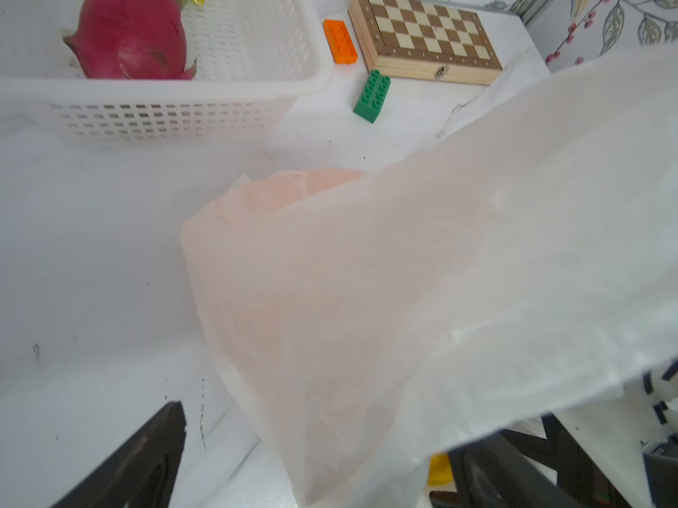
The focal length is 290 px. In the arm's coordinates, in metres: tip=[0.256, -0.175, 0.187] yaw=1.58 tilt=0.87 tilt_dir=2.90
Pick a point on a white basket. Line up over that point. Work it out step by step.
White basket: at (173, 113)
Where the gripper would land: (254, 391)
Error right in the image ≈ -0.087 m
Error up in the image ≈ 0.202 m
Image right, in the arm's axes = (cos(yaw), sin(yaw)) = (cos(1.58), sin(1.58)) = (-0.009, 1.000)
Image up, in the arm's axes = (-sin(yaw), cos(yaw)) = (-1.000, -0.009)
Move = error right × image right + error up × image up = -0.087 × (-0.009, 1.000) + 0.202 × (-1.000, -0.009) = (-0.201, -0.089) m
New position = tip + move = (0.256, -0.175) + (-0.201, -0.089) = (0.055, -0.264) m
Length of the move = √((-0.201)² + (-0.089)²) = 0.220 m
Lined up to begin with (within 0.02 m)? 0.220 ≥ 0.02, so no
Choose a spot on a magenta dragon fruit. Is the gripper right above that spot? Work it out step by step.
Magenta dragon fruit: at (128, 40)
Where the gripper would land: (254, 391)
Error right in the image ≈ -0.125 m
Error up in the image ≈ 0.245 m
Image right, in the arm's axes = (cos(yaw), sin(yaw)) = (cos(1.58), sin(1.58)) = (-0.009, 1.000)
Image up, in the arm's axes = (-sin(yaw), cos(yaw)) = (-1.000, -0.009)
Move = error right × image right + error up × image up = -0.125 × (-0.009, 1.000) + 0.245 × (-1.000, -0.009) = (-0.244, -0.127) m
New position = tip + move = (0.256, -0.175) + (-0.244, -0.127) = (0.012, -0.302) m
Length of the move = √((-0.244)² + (-0.127)²) = 0.275 m
Lined up (within 0.02 m)? 0.275 ≥ 0.02, so no
